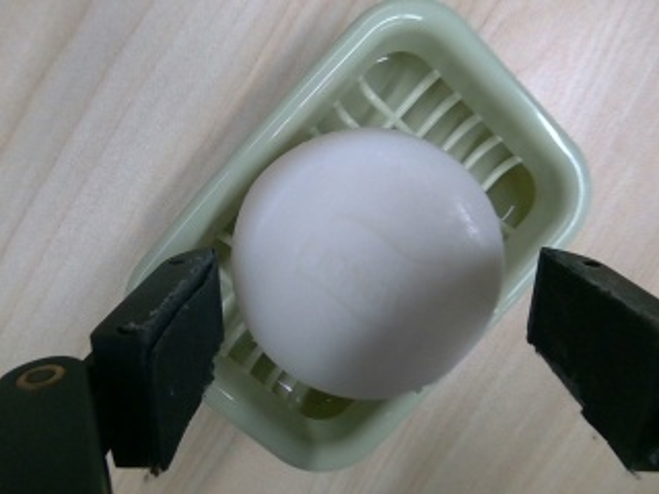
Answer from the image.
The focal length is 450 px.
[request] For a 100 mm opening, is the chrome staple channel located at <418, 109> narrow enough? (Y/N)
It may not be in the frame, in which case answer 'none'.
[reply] none
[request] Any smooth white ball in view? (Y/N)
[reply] Y
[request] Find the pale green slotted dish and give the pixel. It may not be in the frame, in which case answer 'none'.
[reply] <542, 155>
